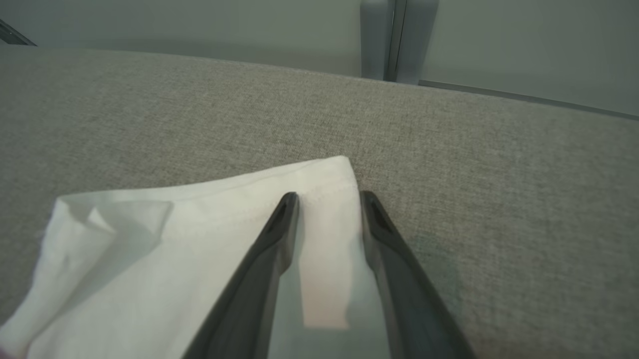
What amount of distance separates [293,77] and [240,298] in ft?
0.39

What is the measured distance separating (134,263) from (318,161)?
7.5cm

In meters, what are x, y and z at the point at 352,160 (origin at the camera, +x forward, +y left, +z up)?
(0.103, -0.013, 0.007)

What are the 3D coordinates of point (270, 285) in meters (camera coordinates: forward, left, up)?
(0.061, 0.012, -0.027)

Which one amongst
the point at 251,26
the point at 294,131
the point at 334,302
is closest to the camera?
the point at 334,302

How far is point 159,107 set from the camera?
133 millimetres

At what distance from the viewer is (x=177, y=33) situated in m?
0.42

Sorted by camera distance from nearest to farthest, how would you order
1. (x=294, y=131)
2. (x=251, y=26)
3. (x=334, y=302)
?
1. (x=334, y=302)
2. (x=294, y=131)
3. (x=251, y=26)

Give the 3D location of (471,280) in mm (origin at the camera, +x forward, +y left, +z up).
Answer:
(77, -48, -33)

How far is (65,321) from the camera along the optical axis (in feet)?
0.24

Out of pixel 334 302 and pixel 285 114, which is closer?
pixel 334 302

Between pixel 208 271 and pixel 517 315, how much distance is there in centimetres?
9.7

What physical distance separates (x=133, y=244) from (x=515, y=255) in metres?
0.13

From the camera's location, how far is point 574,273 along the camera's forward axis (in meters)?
0.07

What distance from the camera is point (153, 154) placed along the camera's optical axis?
11.7cm

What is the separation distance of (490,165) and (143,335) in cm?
13.4

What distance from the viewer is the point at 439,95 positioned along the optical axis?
0.401ft

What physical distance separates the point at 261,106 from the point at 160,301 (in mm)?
93

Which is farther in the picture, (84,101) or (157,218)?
(84,101)

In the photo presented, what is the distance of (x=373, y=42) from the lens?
33.5 centimetres

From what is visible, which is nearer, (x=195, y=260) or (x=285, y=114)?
(x=195, y=260)

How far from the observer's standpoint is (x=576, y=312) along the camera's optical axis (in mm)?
71

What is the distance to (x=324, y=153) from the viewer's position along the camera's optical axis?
10.7 cm
